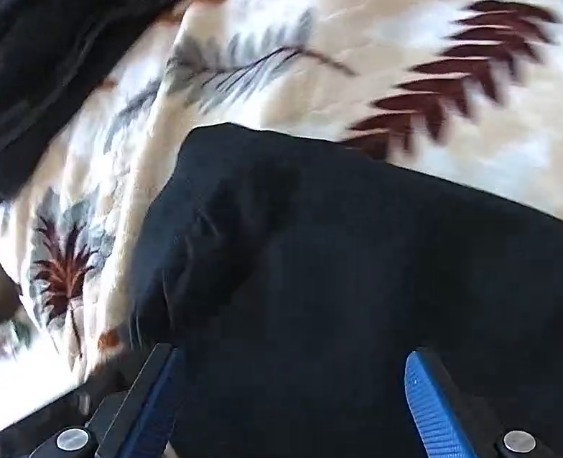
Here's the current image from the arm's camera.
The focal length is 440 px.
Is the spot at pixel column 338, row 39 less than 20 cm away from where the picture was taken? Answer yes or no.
no
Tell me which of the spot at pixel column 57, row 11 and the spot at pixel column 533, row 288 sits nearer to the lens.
the spot at pixel column 533, row 288
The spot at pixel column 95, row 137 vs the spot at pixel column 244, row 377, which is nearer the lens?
the spot at pixel column 244, row 377
